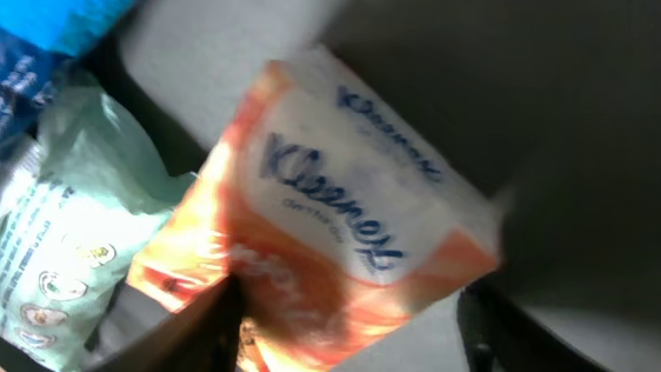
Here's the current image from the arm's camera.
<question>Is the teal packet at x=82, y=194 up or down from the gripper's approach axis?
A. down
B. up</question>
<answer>B. up</answer>
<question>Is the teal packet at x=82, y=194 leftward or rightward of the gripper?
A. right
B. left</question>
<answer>B. left</answer>
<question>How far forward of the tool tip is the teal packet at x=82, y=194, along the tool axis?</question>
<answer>0.006 metres</answer>
